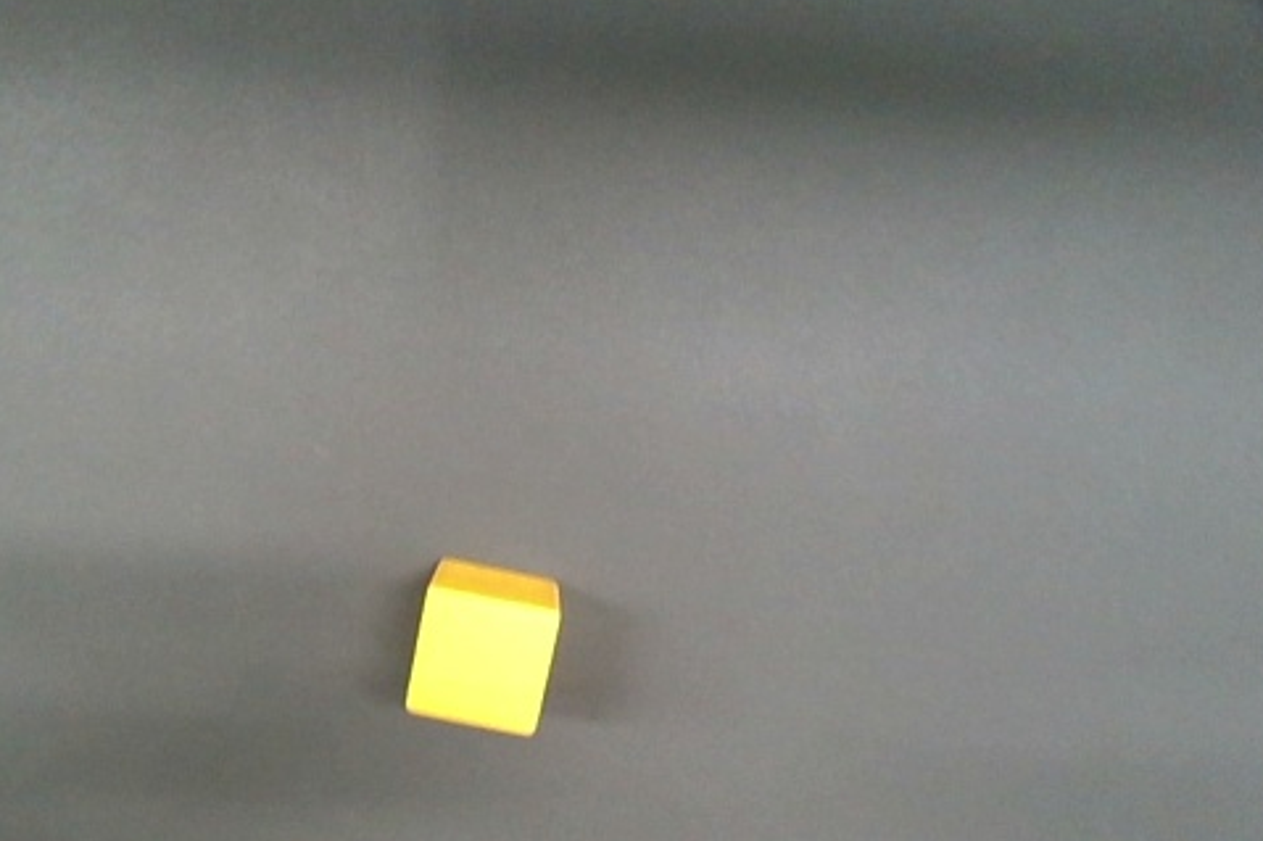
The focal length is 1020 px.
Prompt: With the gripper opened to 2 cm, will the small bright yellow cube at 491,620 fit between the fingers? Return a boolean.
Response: False

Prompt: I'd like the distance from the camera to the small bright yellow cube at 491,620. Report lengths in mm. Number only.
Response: 375

